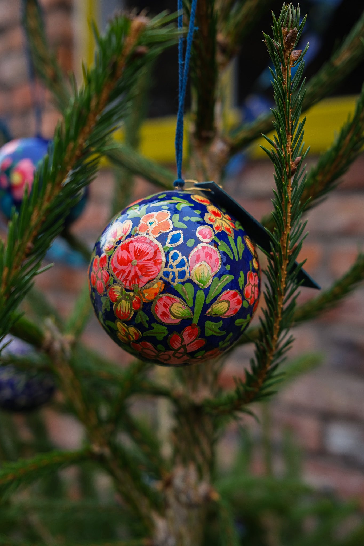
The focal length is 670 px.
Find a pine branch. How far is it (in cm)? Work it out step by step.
Location: (283, 217)
Opposite edges: (263, 397), (290, 4)
Size in the image = sqrt((290 - 263)**2 + (397 - 4)**2) = 394 px
Actual size ~ 16.2 cm
Depth = focal length * actual size / size in the image = 670 * 16.2 / 394 = 27.5 cm
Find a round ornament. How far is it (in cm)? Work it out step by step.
Location: (175, 278)
Opposite edges: (157, 193), (191, 363)
Size in the image = sqrt((191 - 157)**2 + (363 - 193)**2) = 173 px
Actual size ~ 7.4 cm
Depth = focal length * actual size / size in the image = 670 * 7.4 / 173 = 28.7 cm
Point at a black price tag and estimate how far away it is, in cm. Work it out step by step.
Location: (249, 224)
Opposite edges: (199, 182), (319, 289)
Size in the image = sqrt((319 - 199)**2 + (289 - 182)**2) = 161 px
Actual size ~ 7.4 cm
Depth = focal length * actual size / size in the image = 670 * 7.4 / 161 = 30.8 cm
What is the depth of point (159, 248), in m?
0.278
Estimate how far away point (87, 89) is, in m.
0.304
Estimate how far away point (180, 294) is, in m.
0.275
